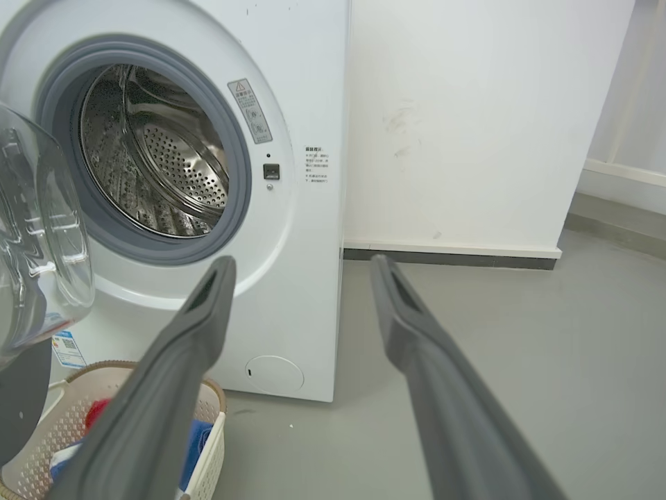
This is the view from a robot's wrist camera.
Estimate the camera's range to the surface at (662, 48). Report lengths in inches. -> 47.7 inches
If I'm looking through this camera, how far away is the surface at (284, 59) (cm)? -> 38.4 centimetres
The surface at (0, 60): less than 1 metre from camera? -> yes
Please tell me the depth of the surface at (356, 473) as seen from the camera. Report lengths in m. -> 0.590 metres
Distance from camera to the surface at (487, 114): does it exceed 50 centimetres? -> yes
